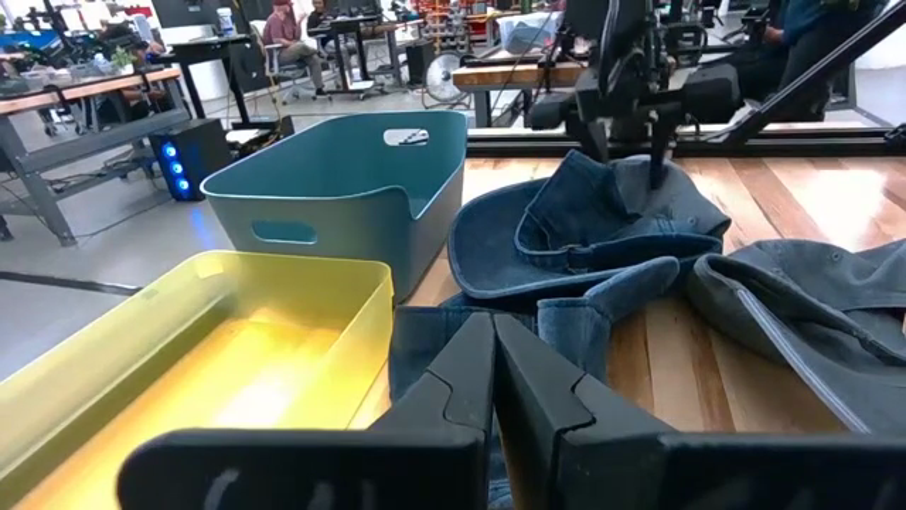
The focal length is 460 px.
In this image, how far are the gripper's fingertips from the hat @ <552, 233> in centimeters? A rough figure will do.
34
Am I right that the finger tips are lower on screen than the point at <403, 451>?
no
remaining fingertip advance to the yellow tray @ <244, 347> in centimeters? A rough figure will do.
24
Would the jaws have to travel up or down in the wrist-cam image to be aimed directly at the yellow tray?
down
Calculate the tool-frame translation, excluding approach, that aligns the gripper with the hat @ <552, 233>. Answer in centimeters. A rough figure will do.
8 to the right and 7 down
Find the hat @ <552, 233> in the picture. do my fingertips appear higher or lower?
lower
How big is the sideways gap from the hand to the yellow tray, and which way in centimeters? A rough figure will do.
19 to the left
